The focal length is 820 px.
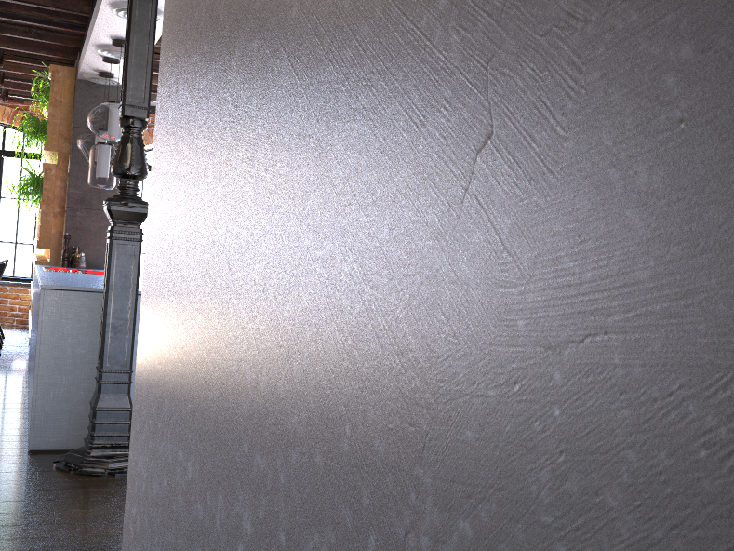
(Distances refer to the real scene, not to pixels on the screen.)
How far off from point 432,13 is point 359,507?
0.43 m

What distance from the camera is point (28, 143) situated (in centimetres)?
712

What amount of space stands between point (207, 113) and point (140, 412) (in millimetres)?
899

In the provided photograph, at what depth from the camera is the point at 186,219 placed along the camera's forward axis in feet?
5.49

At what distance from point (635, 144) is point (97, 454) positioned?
12.7 ft

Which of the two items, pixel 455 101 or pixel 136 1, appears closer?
pixel 455 101

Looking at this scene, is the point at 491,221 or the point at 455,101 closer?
the point at 491,221

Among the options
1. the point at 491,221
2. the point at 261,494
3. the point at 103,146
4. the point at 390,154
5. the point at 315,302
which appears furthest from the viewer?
the point at 103,146

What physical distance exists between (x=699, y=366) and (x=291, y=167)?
702 millimetres

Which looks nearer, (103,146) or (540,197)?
(540,197)

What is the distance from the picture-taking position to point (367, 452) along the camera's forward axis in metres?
0.74

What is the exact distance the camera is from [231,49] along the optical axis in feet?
4.57

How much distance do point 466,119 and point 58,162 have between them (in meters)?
6.99

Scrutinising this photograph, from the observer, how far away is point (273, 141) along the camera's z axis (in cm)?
111

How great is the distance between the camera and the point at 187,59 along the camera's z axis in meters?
1.80

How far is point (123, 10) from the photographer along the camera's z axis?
484cm

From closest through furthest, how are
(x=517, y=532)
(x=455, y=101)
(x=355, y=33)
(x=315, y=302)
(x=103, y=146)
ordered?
(x=517, y=532) < (x=455, y=101) < (x=355, y=33) < (x=315, y=302) < (x=103, y=146)

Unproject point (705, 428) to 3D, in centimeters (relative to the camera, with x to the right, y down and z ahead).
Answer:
(16, 7, 38)

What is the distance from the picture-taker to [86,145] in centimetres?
642

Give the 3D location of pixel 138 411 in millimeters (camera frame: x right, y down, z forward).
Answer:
(-591, 352, 2130)

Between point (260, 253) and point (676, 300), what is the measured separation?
30.7 inches

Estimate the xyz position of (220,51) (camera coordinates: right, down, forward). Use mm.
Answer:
(-263, -400, 1478)

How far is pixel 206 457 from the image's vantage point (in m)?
1.34
